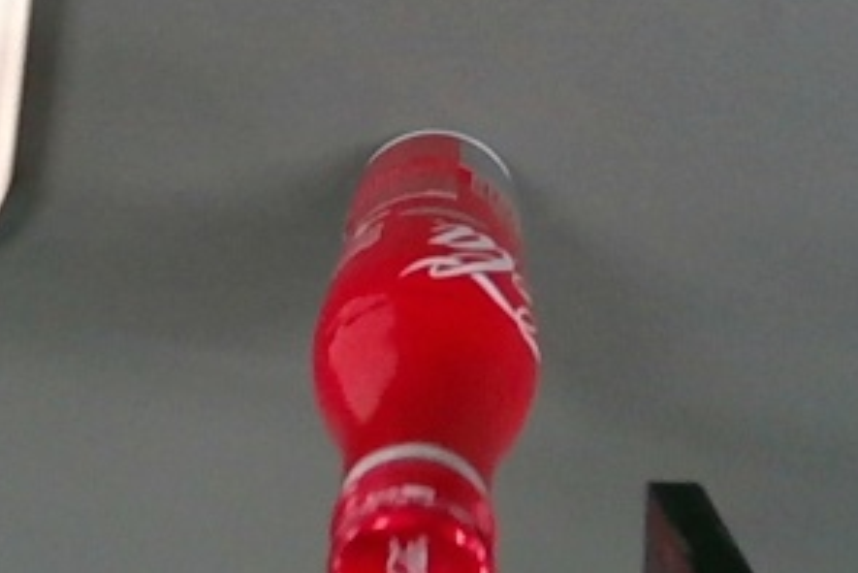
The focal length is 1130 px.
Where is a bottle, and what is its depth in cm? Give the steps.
Pixel: (429, 353)
Opposite edges: (318, 391), (533, 391)
Size in the image = 533 - 318 = 215 px
Physical size ~ 4.7 cm
Depth = focal length * physical size / size in the image = 1130 * 4.7 / 215 = 24.7 cm
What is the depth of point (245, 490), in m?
0.393
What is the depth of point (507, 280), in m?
0.262
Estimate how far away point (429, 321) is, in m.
0.237
